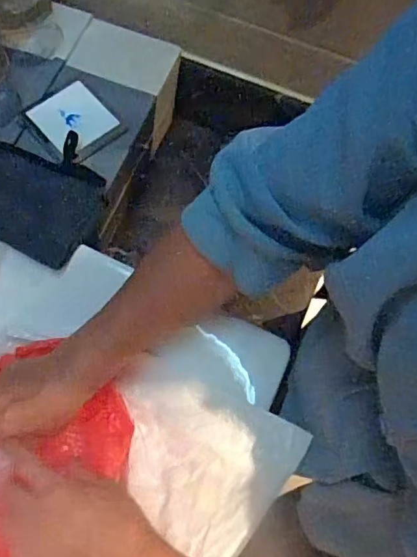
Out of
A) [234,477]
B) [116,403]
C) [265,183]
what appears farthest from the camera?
[116,403]

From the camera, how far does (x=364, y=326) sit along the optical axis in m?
0.311

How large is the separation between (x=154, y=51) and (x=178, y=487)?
0.463 m

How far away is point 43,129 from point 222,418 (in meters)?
0.338

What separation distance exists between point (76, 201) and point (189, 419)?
23.6cm

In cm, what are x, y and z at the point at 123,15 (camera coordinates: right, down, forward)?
(-10.3, -30.1, 59.9)

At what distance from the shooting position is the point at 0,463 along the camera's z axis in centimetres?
39.8

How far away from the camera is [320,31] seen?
0.542 m

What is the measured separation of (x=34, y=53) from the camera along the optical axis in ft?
1.808

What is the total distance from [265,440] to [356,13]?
385 mm

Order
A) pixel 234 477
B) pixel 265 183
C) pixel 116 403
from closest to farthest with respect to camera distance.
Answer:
pixel 265 183 → pixel 234 477 → pixel 116 403

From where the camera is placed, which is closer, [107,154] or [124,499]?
[124,499]

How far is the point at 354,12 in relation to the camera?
0.507m

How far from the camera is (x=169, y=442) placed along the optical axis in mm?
464

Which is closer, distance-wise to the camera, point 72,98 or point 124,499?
point 124,499

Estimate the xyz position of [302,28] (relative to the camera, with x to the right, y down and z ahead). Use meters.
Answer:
(0.085, -0.245, 0.549)

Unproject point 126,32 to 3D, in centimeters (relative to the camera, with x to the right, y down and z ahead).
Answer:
(-9.9, -27.8, 59.2)

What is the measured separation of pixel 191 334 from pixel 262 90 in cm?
32.4

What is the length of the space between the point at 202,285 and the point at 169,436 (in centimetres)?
14.0

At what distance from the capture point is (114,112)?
545mm

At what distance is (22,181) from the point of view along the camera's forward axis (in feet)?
1.603

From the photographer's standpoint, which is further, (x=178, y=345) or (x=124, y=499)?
(x=178, y=345)

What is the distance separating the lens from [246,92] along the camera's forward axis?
0.641 m
